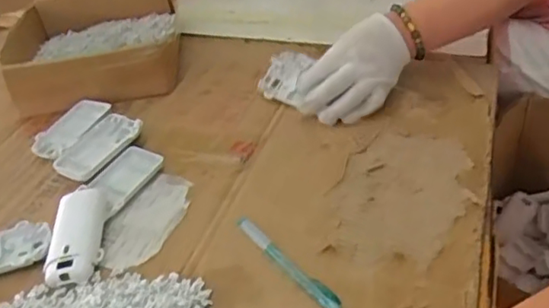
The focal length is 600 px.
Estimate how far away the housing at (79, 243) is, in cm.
53.2
